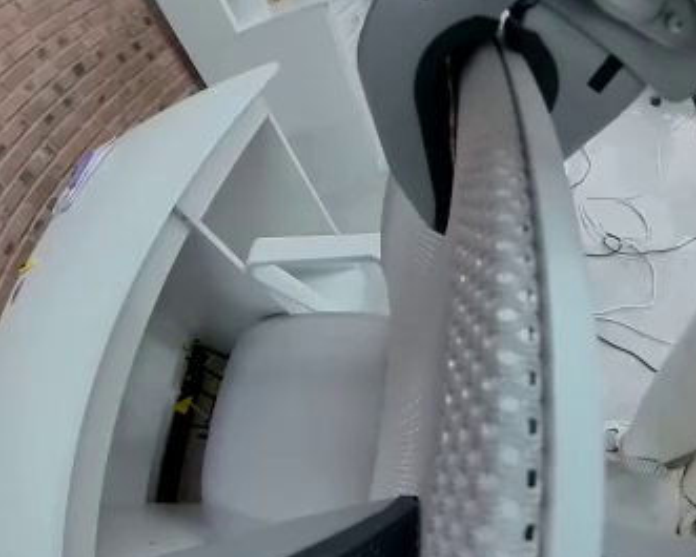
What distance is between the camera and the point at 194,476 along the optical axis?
0.98m

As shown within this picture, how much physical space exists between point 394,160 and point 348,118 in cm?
132.9

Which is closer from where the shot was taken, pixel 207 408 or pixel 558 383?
pixel 558 383

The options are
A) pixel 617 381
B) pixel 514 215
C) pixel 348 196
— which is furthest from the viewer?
pixel 348 196

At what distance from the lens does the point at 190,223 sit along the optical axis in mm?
493

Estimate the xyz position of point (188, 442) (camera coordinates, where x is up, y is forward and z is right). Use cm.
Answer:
(-56.0, 105.6, -60.9)

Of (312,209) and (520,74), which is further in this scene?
(312,209)

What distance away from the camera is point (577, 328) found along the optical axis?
0.174 ft

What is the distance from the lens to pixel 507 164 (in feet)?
0.27

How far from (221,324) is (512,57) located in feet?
2.89

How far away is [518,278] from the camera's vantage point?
0.210ft

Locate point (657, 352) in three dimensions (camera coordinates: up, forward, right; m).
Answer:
(-0.182, 0.627, 0.885)

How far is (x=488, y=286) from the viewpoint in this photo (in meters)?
0.07

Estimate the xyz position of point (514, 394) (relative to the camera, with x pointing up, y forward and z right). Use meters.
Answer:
(-0.022, 0.052, 0.031)

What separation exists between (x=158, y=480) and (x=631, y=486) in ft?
4.77

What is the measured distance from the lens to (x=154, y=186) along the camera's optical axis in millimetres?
485

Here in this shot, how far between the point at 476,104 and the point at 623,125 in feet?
6.05

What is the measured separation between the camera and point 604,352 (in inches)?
27.49

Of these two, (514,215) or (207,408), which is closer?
(514,215)

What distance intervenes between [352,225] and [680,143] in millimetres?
1661

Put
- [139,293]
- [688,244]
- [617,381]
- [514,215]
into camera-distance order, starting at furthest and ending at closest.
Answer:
[688,244] > [617,381] > [139,293] > [514,215]

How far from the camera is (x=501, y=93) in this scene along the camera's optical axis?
3.82 inches

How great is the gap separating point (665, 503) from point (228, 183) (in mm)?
1400
